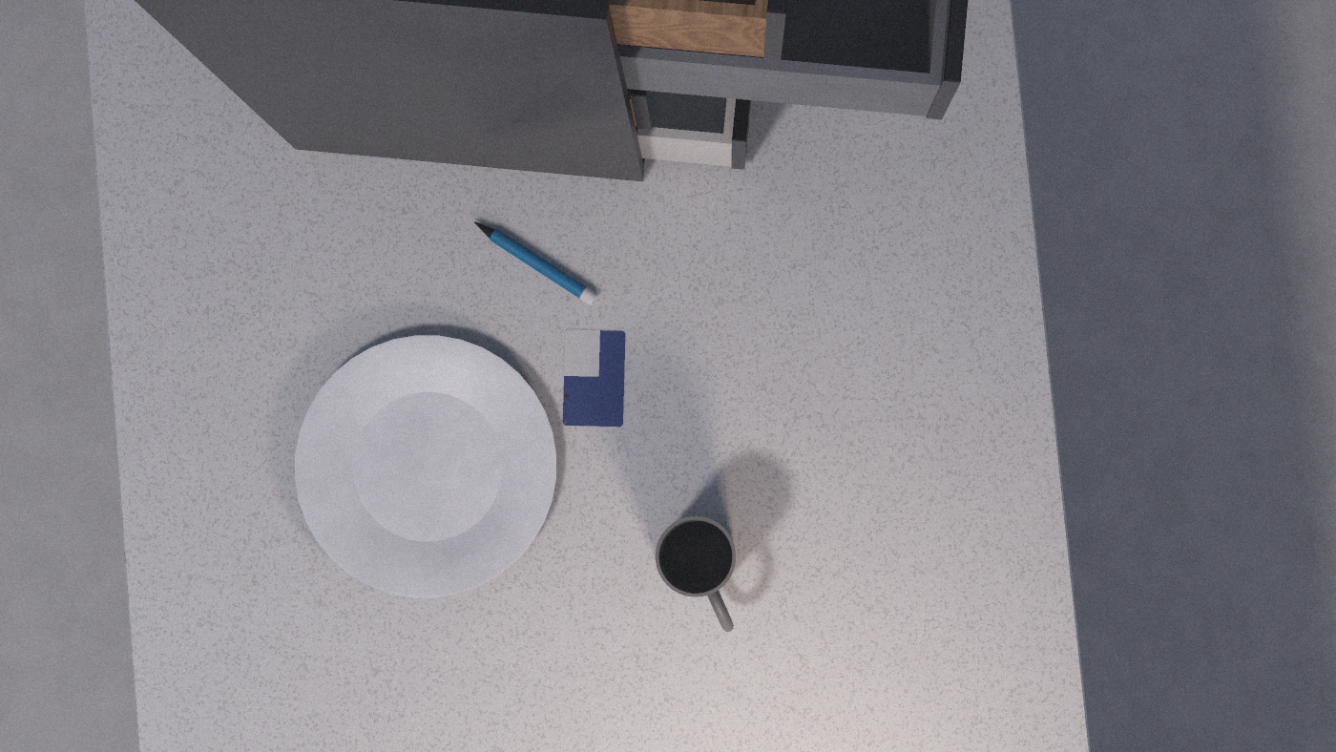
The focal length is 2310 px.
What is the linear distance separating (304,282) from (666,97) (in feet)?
1.197

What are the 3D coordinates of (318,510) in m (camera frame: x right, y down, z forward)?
(-0.310, 0.119, 2.051)

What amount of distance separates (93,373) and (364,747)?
2.825 feet

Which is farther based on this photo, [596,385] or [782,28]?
[596,385]

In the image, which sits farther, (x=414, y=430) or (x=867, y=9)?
(x=414, y=430)

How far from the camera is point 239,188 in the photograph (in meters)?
2.091

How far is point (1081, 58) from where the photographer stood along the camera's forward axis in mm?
2730

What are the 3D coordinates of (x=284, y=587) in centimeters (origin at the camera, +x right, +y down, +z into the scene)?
(-34.2, 18.8, 206.3)

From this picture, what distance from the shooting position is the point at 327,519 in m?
2.052

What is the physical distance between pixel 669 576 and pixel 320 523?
0.313m

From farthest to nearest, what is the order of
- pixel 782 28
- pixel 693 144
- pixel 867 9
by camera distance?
pixel 693 144
pixel 867 9
pixel 782 28

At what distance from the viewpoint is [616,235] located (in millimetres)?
2079

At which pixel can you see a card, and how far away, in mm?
(594,378), 2069 mm

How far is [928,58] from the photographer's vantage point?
5.482ft

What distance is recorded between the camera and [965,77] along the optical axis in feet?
6.830

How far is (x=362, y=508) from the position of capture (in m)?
2.062

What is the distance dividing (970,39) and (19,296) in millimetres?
1249

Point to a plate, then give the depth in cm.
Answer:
(426, 466), 206.4 cm

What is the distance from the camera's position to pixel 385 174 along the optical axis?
2.089 meters
